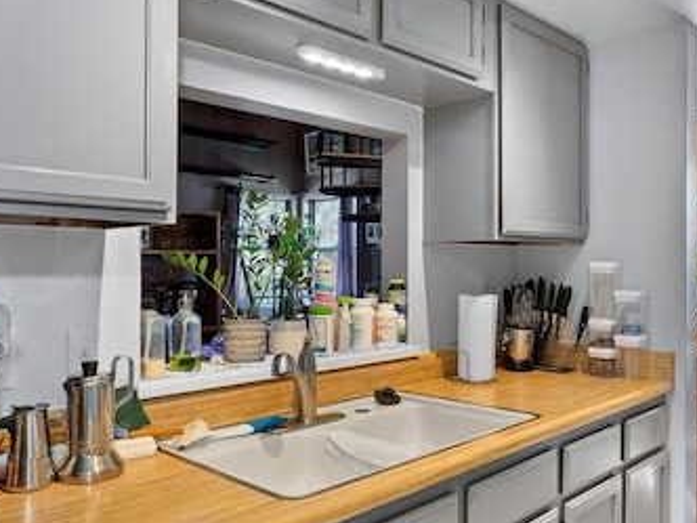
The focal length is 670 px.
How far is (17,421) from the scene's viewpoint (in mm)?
1258

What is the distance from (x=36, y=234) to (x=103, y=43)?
445 mm

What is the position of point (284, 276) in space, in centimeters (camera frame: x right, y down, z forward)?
(-19, 4, 203)

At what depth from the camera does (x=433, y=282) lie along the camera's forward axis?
2.38 meters

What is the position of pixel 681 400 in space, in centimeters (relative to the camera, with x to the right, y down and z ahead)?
(115, 48, 221)

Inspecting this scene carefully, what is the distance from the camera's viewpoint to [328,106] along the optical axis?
6.65ft

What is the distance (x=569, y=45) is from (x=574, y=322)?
40.5 inches

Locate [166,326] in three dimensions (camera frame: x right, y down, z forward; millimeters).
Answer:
(-439, 160, 1680)

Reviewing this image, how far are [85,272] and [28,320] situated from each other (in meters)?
0.15

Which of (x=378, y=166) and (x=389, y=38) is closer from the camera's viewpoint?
(x=389, y=38)

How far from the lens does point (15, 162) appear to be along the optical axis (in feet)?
3.62

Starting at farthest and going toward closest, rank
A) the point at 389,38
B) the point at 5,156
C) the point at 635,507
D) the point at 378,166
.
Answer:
1. the point at 378,166
2. the point at 635,507
3. the point at 389,38
4. the point at 5,156

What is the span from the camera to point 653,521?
84.0 inches

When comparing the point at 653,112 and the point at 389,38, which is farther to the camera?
the point at 653,112

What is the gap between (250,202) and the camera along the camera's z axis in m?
2.36

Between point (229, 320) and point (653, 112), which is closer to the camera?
point (229, 320)

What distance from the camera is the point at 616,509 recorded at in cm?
193

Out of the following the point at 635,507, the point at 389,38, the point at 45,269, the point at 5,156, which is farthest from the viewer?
the point at 635,507

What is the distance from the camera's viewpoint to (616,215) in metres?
2.40

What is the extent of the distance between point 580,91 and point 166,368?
1756 mm

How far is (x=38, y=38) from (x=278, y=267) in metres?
1.04

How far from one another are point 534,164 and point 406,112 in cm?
48

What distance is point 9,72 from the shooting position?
1.09m
